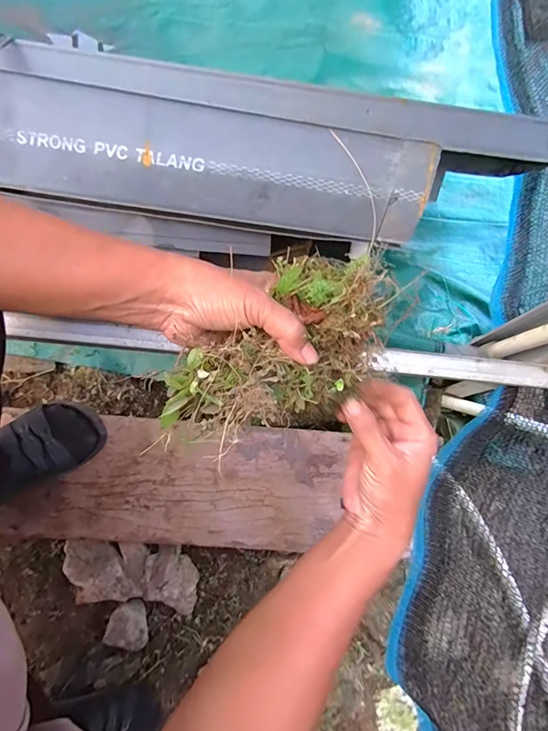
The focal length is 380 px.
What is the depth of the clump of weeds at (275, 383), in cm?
26.0
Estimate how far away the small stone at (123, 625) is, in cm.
56.5
